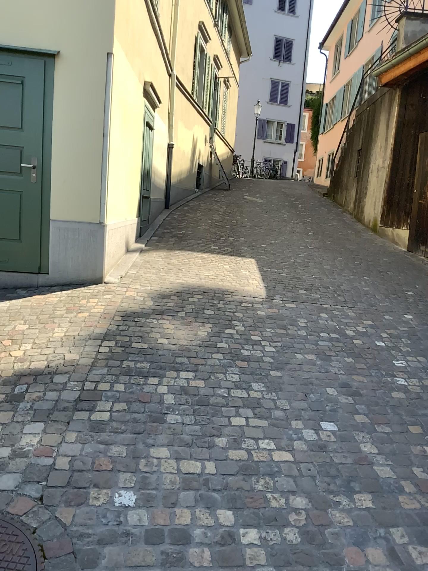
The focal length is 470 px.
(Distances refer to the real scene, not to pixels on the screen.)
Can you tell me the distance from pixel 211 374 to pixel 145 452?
0.96 meters

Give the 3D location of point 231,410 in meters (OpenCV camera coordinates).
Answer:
(0.10, 0.76, 2.86)

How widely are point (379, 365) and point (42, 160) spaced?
363cm

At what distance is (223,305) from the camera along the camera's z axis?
184 inches

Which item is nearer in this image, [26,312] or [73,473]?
[73,473]

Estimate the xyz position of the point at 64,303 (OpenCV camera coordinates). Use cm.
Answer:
(-138, 18, 437)

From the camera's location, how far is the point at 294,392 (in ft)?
10.3

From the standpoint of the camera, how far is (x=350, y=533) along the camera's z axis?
2020 millimetres

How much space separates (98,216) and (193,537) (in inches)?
141

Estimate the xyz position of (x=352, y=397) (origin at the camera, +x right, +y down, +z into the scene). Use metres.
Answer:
(0.91, 0.75, 3.16)

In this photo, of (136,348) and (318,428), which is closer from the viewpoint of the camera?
(318,428)

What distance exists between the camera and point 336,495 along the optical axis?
223 centimetres

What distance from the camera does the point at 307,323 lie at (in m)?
4.46

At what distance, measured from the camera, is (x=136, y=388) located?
9.77 feet

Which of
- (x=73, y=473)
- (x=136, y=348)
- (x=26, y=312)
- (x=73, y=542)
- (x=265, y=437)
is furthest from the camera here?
(x=26, y=312)

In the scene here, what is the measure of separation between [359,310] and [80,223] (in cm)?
302

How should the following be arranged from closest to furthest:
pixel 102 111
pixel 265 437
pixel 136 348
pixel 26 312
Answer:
pixel 265 437, pixel 136 348, pixel 26 312, pixel 102 111

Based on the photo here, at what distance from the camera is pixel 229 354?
11.9ft

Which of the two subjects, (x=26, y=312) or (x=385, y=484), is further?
(x=26, y=312)

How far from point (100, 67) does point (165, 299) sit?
2376 mm

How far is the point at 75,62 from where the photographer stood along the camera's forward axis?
4582 millimetres

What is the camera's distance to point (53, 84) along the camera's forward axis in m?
4.55

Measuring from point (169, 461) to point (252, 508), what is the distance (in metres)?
0.47
